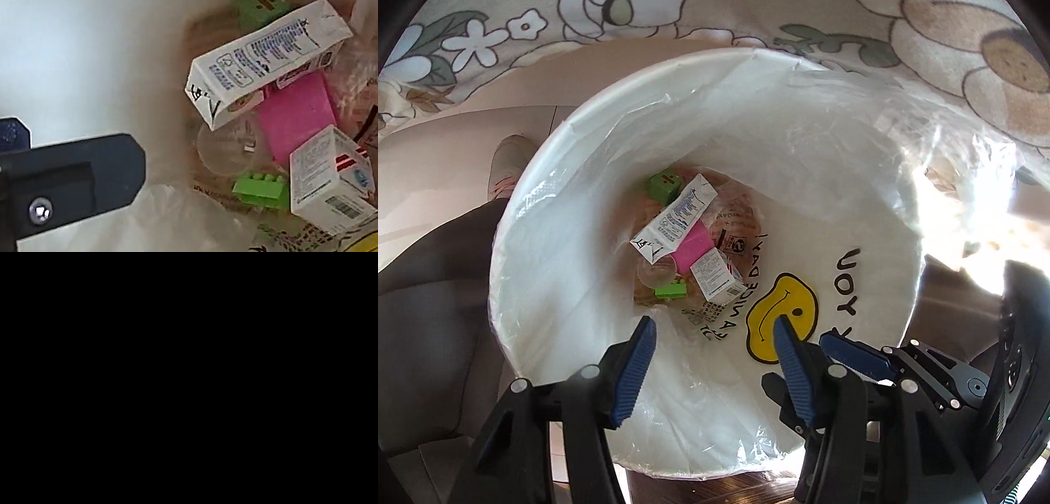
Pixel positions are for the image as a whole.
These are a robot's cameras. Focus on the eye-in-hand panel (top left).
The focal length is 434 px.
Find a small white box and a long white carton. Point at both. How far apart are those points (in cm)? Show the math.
Small white box: pixel (328, 176), depth: about 26.9 cm
Long white carton: pixel (265, 58), depth: about 29.3 cm
Difference across the image: about 9.0 cm
Depth difference = 29.3 - 26.9 = 2.4 cm
Total distance = sqrt(difference across the image^2 + depth difference^2) = sqrt(9.0^2 + 2.4^2) = 9.3 cm
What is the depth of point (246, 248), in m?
0.274
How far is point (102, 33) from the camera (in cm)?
23.5
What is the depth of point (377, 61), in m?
0.302
